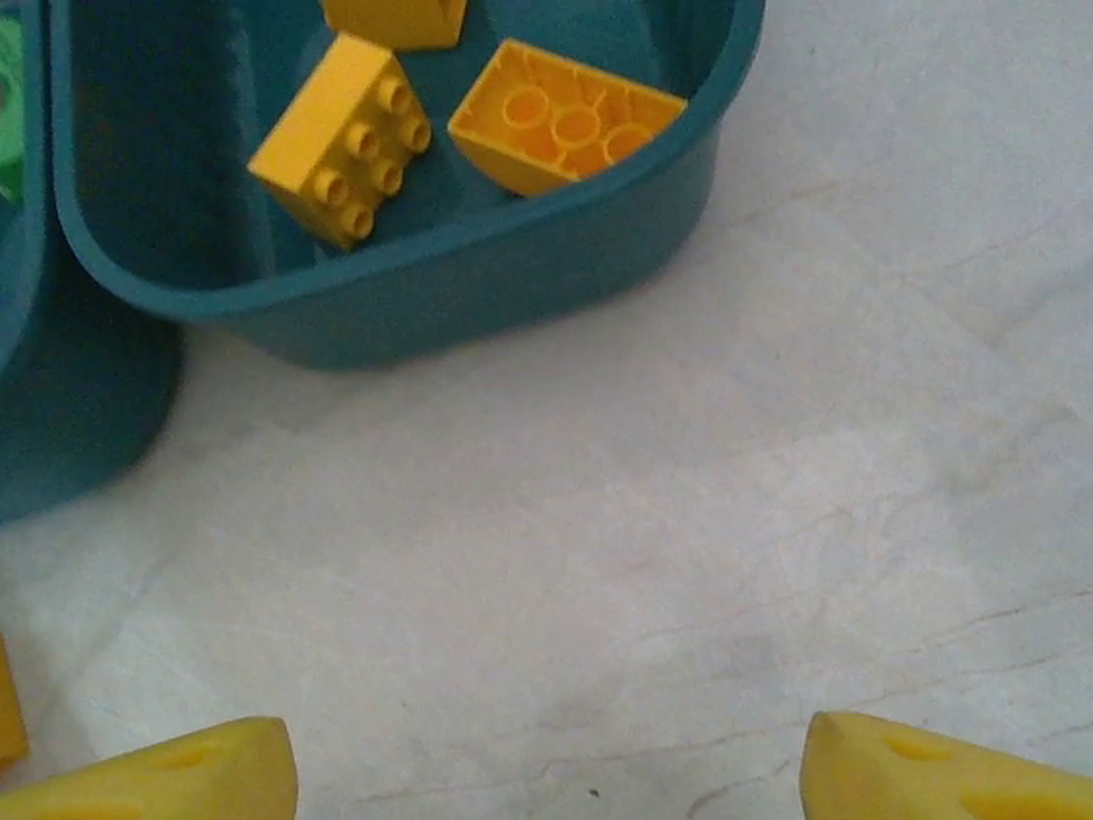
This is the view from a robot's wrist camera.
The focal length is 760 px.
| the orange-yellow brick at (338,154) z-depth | 207 millimeters. |
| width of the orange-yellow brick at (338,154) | 36 millimeters. |
